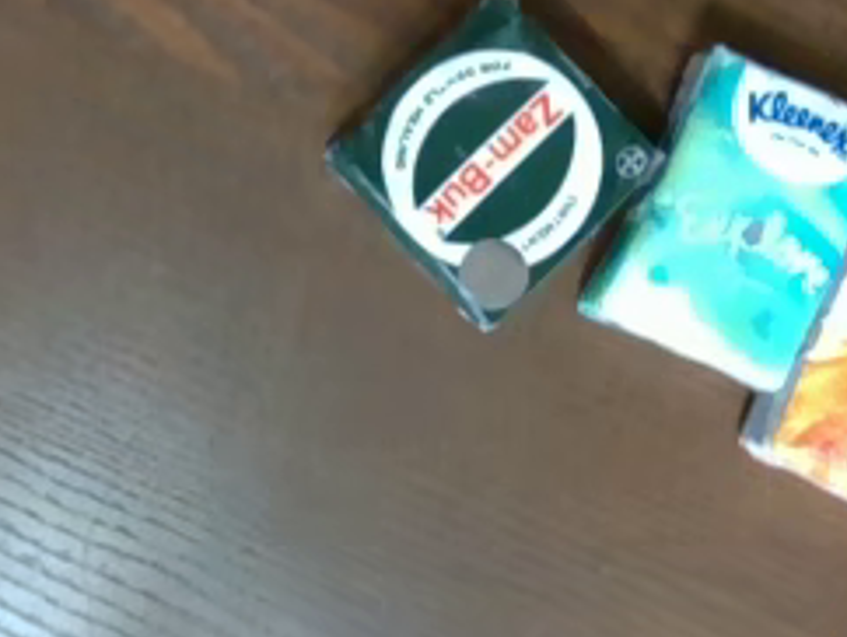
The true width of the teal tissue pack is 5.0 cm.
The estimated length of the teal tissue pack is 7.2 cm.
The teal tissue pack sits 28.0 cm from the camera.
